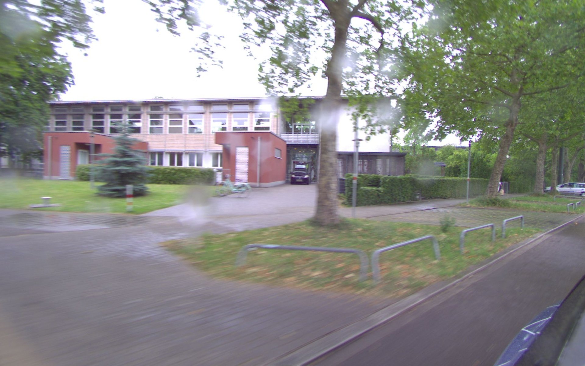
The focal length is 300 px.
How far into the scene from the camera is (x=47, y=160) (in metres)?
25.7

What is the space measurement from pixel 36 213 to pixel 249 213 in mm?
6872

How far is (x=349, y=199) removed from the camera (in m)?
14.7

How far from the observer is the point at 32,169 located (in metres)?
30.8

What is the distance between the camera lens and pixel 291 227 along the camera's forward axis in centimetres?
798

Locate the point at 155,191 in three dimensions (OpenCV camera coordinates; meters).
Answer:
(-7.19, 0.60, 16.38)

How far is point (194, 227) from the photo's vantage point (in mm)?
8028

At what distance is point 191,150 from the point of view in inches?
1245

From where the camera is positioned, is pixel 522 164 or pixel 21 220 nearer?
pixel 21 220

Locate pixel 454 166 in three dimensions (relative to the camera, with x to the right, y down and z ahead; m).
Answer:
(22.38, -1.72, 40.87)

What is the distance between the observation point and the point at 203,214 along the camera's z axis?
405 inches

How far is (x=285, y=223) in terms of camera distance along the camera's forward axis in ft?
28.4

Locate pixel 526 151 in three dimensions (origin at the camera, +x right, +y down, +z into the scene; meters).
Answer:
(32.43, -3.63, 41.24)

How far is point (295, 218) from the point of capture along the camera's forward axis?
9935 mm

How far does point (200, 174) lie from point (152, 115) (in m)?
16.3

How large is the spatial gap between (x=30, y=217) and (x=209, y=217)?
5.10 m

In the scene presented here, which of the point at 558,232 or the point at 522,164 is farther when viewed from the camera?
the point at 522,164

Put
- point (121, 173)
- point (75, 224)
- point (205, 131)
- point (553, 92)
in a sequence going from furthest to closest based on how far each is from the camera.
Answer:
point (205, 131)
point (553, 92)
point (121, 173)
point (75, 224)

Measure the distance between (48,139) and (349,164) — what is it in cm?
2512

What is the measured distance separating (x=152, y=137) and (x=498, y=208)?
31.1 meters

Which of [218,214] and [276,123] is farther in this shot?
[276,123]

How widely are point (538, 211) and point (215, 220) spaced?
15335 millimetres

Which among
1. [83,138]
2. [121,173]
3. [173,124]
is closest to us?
[121,173]
